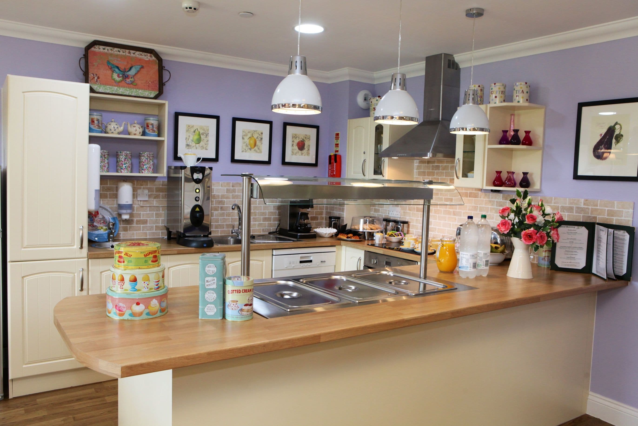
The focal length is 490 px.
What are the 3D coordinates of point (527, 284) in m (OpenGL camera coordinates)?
(1.21, -0.41, -2.82)

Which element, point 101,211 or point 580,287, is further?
point 101,211

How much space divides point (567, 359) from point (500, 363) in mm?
768

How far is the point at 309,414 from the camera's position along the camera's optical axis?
192 cm

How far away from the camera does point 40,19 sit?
346 cm

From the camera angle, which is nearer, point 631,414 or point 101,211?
point 631,414

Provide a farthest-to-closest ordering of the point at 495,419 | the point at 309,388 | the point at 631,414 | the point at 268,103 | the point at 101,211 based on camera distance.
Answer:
the point at 268,103 → the point at 101,211 → the point at 631,414 → the point at 495,419 → the point at 309,388

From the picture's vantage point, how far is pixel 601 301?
3.25m

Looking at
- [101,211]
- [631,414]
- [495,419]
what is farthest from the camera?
[101,211]

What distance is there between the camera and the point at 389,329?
196 cm

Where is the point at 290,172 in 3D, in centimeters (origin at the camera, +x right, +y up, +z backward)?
(-29, 41, -500)

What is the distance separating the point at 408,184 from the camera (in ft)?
7.95

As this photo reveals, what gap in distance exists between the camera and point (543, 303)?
282 cm

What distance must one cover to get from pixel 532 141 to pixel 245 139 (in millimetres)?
2543

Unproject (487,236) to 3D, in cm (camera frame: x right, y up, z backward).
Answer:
(102, -14, -293)

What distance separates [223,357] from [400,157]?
3123mm

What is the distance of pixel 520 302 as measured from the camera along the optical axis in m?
2.47

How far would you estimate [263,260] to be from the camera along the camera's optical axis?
4.19 meters

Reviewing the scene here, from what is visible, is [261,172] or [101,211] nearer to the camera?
[101,211]

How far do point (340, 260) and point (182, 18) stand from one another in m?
2.47

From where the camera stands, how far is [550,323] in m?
2.90

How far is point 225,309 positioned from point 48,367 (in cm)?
219

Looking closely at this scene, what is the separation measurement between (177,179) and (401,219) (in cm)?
215
